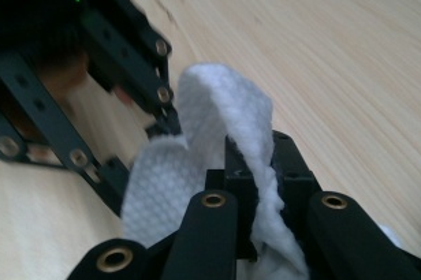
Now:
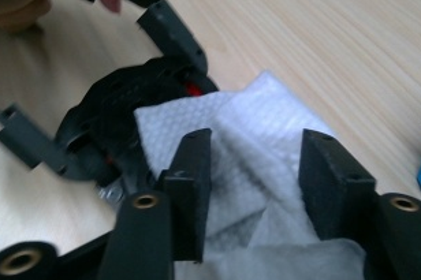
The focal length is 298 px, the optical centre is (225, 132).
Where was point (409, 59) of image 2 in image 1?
out of view
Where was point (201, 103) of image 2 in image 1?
hidden
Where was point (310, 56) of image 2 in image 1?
[329, 136]
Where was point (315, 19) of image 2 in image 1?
[333, 96]
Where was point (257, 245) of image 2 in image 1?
out of view
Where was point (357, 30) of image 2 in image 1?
[373, 107]
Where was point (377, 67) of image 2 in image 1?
[393, 148]
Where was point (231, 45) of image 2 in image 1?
hidden
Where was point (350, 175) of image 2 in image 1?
on the gripper
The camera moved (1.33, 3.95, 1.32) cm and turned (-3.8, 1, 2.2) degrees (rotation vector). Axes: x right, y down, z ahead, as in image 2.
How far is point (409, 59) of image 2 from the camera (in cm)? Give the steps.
Match in image 1: out of view, so can't triangulate
Depth by eye ≈ 22.6 cm
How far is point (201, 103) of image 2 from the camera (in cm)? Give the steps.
Match in image 1: hidden, so can't triangulate
Depth by eye ≈ 11.3 cm
